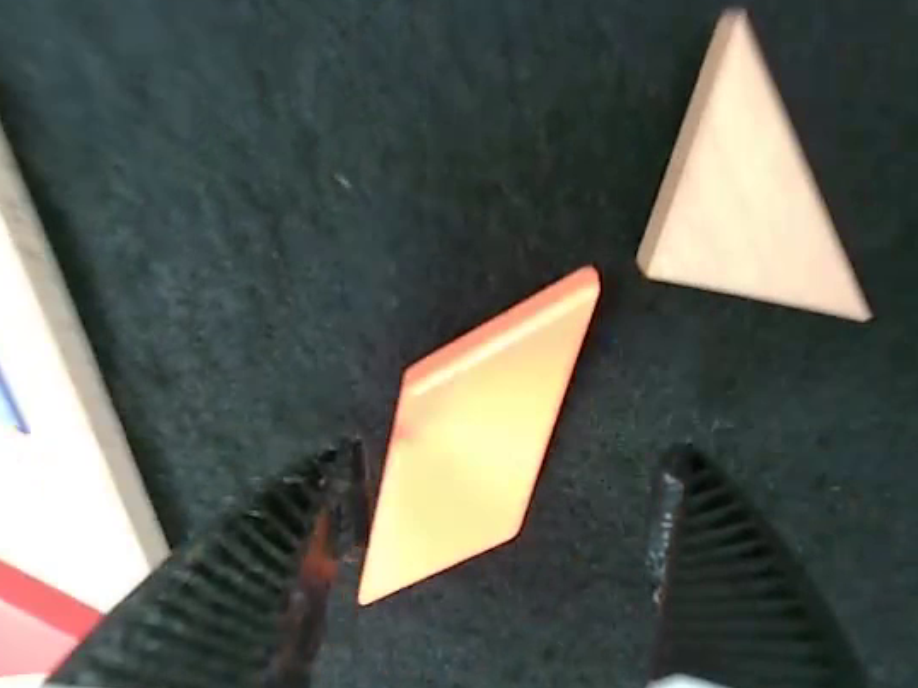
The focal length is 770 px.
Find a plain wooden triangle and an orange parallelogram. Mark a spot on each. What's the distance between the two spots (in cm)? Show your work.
Plain wooden triangle: pixel (739, 226), depth ≈ 11.0 cm
Orange parallelogram: pixel (478, 408), depth ≈ 12.5 cm
Gap across the image ≈ 4.5 cm
Depth gap = 12.5 - 11.0 = 1.5 cm
Distance = sqrt(gap across the image^2 + depth gap^2) = sqrt(4.5^2 + 1.5^2) = 4.7 cm
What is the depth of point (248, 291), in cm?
12.8
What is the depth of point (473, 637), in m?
0.160
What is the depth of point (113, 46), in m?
0.112
